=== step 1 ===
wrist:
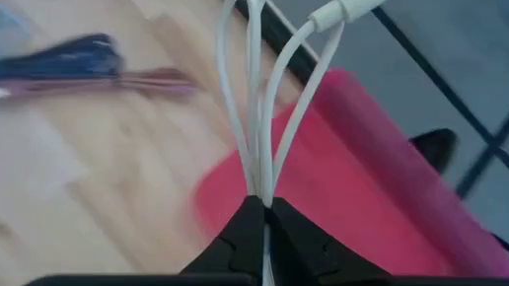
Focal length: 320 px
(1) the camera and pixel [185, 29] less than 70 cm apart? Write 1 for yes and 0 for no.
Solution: 1
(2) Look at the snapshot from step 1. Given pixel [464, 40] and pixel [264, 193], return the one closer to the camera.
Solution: pixel [264, 193]
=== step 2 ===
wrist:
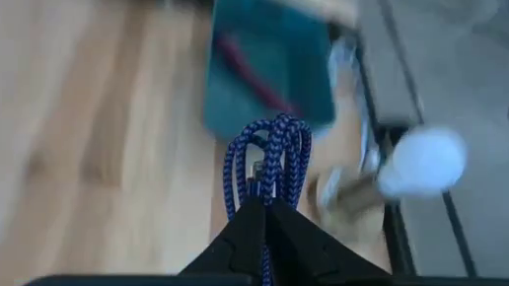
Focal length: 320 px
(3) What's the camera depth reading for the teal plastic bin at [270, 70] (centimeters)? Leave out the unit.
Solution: 46
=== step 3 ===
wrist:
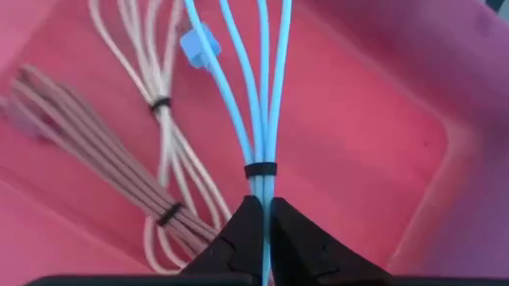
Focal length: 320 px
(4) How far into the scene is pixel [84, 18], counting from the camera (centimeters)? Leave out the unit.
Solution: 16
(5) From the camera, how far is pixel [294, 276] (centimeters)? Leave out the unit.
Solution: 7
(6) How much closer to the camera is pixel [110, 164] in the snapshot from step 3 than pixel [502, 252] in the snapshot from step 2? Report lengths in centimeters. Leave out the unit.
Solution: 166
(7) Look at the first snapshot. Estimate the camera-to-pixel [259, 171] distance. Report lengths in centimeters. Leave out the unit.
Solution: 11
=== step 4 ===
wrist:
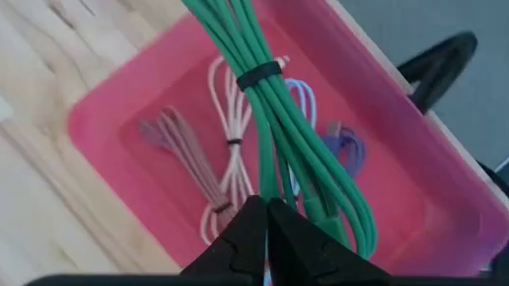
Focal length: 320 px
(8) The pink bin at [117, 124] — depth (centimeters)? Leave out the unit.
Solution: 26
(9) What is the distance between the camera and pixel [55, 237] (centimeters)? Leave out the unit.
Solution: 25
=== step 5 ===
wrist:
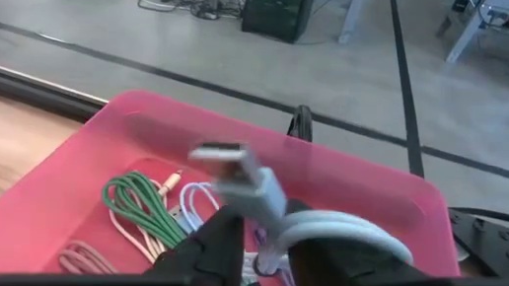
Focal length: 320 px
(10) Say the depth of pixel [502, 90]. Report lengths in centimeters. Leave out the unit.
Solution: 245
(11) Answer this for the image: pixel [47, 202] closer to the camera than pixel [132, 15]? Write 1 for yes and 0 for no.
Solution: 1
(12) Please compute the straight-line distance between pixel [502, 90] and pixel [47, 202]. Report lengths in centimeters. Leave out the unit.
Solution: 300
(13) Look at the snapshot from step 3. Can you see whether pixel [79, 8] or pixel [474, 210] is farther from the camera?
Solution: pixel [474, 210]
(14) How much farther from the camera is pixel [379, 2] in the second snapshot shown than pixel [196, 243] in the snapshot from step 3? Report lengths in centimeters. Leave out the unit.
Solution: 260
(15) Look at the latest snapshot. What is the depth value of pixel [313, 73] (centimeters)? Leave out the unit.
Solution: 223
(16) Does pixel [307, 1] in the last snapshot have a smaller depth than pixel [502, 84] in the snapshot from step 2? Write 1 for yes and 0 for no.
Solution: 1
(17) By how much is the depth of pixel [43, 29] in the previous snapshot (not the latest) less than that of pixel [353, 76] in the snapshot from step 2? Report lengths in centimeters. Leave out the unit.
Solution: 26
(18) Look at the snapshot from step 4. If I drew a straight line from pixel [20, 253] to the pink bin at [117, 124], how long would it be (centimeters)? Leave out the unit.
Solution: 13
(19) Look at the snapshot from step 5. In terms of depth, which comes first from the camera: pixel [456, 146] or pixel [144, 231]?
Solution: pixel [144, 231]
